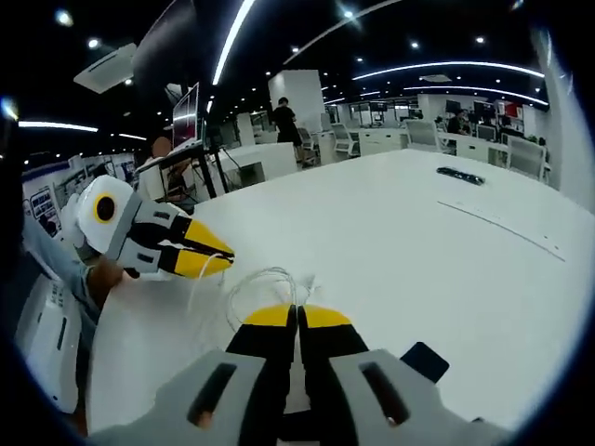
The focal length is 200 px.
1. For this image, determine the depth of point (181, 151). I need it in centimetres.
Point (181, 151) sits about 58.4 centimetres away.
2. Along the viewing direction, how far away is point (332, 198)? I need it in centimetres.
Somewhere near 39.1 centimetres.
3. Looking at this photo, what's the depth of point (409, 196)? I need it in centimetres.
34.4 centimetres or so.
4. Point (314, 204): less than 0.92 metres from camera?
Yes.
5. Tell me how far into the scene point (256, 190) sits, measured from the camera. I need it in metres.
Looks like 0.543 metres.
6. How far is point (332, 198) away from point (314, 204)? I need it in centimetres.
I get 4.3 centimetres.
